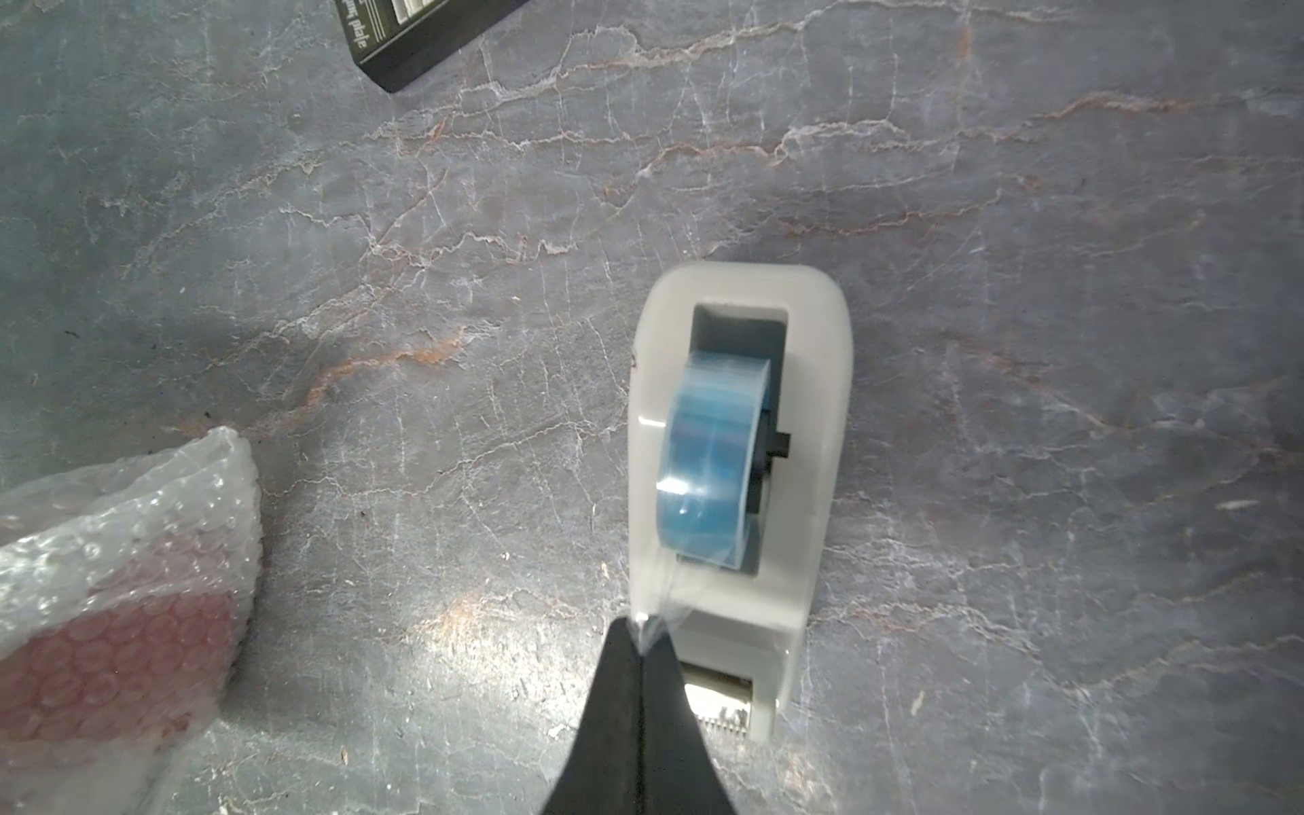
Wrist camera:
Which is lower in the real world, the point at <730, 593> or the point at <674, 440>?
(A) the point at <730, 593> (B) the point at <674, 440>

(A) the point at <730, 593>

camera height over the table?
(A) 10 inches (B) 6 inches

(B) 6 inches

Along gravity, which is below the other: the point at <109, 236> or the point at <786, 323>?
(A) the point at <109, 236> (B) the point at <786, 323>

(A) the point at <109, 236>

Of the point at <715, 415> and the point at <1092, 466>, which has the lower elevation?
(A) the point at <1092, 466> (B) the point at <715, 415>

(A) the point at <1092, 466>

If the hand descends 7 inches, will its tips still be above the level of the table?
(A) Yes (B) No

(B) No

